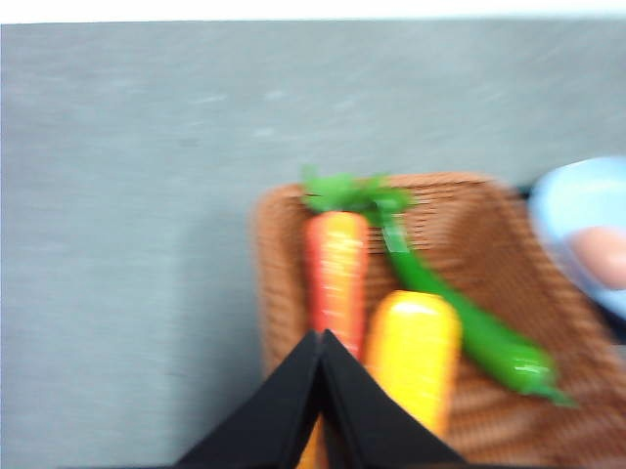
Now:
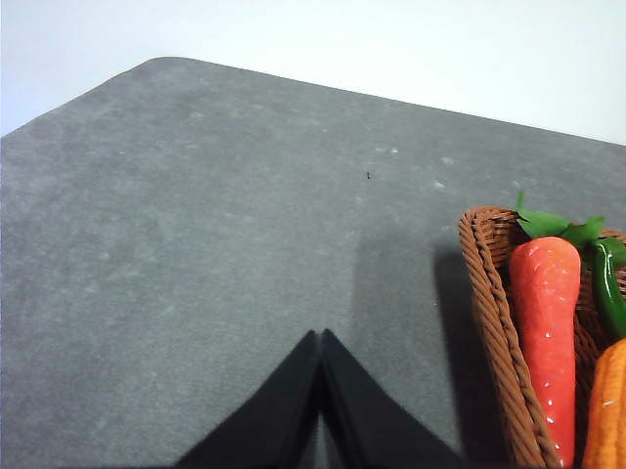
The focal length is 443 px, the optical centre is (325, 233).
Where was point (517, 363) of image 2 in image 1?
hidden
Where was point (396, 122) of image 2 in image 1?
[218, 55]
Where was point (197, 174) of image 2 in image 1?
out of view
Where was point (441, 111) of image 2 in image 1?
[269, 25]
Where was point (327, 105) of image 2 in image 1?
[136, 50]
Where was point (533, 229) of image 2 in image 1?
[322, 201]
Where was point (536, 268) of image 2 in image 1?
[318, 251]
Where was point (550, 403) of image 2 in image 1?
hidden
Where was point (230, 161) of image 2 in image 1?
[24, 171]
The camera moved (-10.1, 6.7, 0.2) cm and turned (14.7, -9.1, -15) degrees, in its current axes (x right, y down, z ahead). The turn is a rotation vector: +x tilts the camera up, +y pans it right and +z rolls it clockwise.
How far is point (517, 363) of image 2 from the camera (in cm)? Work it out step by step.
In image 1: hidden, so can't triangulate
Depth by eye ≈ 20.3 cm
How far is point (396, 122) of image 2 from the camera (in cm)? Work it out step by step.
In image 1: (218, 55)
Lens distortion: small
Corrected for the turn = (218, 55) rotated by (-14.7, 9.1, 15) degrees = (326, 167)
Disparity in x = 326 - 396 = -70 px
Pixels from centre = 326 - 325 = 1 px
Depth = (focal length × move right - pixels from centre × move ahead) / disparity = (443 × (-10.1) - 1 × 0.2) / (-70) = (-4474.3 - 0.2) / (-70) = -4474.5 / (-70) = 63.9 cm
